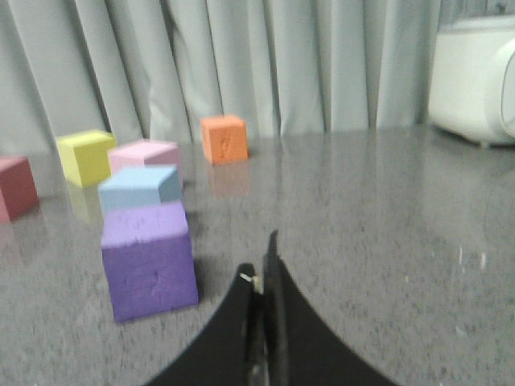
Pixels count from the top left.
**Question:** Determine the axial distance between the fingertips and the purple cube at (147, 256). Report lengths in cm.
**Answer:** 14 centimeters

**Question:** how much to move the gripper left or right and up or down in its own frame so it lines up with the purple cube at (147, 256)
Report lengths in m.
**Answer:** 0.08 meters to the left / 0.07 meters down

